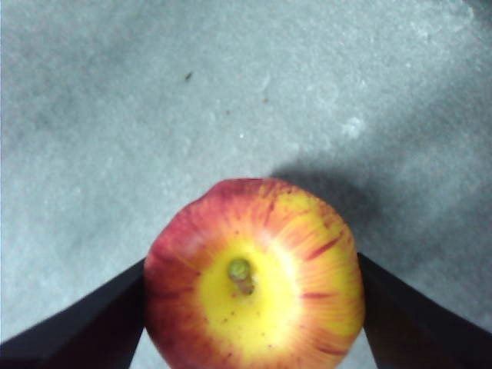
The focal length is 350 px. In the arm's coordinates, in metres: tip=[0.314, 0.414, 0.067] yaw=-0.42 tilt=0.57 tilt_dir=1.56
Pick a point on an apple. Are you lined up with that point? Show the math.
Apple: pixel (254, 274)
Spot straight below the gripper: (254, 266)
Gap right in the picture ≈ 0.006 m
Gap up in the picture ≈ 0.001 m
Picture right, in the arm's axes = (cos(yaw), sin(yaw)) = (cos(-0.42), sin(-0.42)) = (0.913, -0.408)
Picture up, in the arm's axes = (-sin(yaw), cos(yaw)) = (0.408, 0.913)
Move = gap right × picture right + gap up × picture up = 0.006 × (0.913, -0.408) + 0.001 × (0.408, 0.913) = (0.006, -0.002) m
New position = tip + move = (0.314, 0.414) + (0.006, -0.002) = (0.320, 0.412) m
Length of the move = √(0.006² + (-0.002)²) = 0.006 m
Lined up (within 0.02 m)? 0.006 < 0.02, so yes
